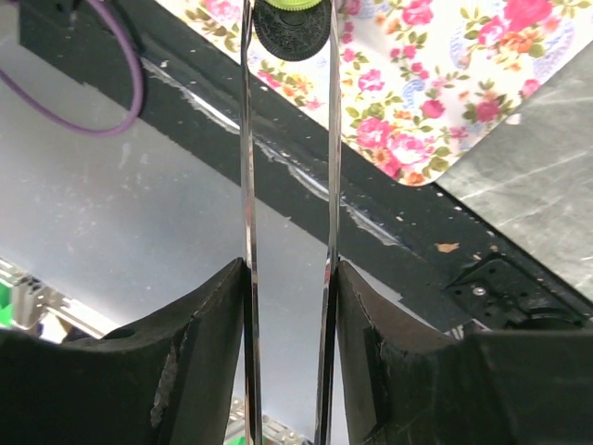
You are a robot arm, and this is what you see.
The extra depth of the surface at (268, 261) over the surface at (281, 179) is 3 inches.
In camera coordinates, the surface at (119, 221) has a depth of 17 inches.
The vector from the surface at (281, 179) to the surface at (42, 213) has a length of 14 inches.
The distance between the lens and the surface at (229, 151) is 13 inches.
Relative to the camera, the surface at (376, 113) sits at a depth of 11 inches.
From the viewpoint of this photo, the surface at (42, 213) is 18 inches away.
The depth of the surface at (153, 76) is 12 inches.
